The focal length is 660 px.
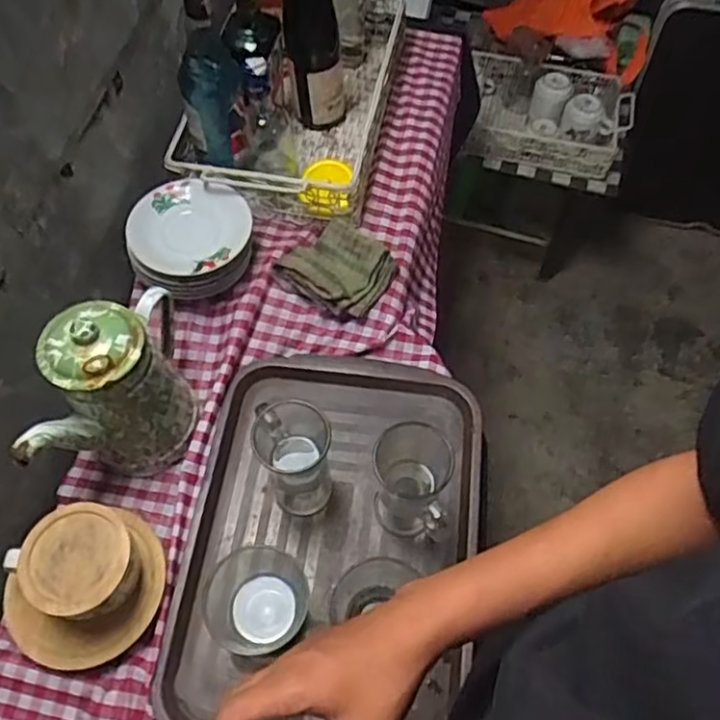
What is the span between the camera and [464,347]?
1.767 meters

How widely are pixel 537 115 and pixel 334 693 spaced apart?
1370 mm

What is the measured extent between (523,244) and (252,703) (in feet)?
5.274

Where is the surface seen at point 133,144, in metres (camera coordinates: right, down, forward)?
(-0.276, -0.262, 0.804)

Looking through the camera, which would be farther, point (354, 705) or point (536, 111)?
point (536, 111)

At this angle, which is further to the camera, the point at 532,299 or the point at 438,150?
the point at 532,299

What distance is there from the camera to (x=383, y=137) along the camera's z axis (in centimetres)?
97.2

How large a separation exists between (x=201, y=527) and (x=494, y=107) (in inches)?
50.75

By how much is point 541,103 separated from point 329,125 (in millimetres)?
682

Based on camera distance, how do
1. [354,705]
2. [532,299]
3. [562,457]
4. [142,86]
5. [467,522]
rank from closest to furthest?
1. [354,705]
2. [467,522]
3. [142,86]
4. [562,457]
5. [532,299]

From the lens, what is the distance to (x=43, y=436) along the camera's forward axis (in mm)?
591

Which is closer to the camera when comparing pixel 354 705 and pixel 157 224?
pixel 354 705

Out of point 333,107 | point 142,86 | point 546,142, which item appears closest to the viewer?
point 142,86

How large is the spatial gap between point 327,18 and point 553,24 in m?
0.927

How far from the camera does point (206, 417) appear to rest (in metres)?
0.769

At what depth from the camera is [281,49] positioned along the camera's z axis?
0.869 metres

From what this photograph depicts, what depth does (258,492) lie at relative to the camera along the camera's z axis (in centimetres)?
75.7

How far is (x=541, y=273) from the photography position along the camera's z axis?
185.3 centimetres

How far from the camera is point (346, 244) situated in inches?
33.78

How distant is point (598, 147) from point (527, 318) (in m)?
0.522

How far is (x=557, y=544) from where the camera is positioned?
0.431 m

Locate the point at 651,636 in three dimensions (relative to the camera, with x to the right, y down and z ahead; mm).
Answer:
(132, 125, 299)

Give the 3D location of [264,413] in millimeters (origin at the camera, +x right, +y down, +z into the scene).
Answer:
(-98, 55, 674)
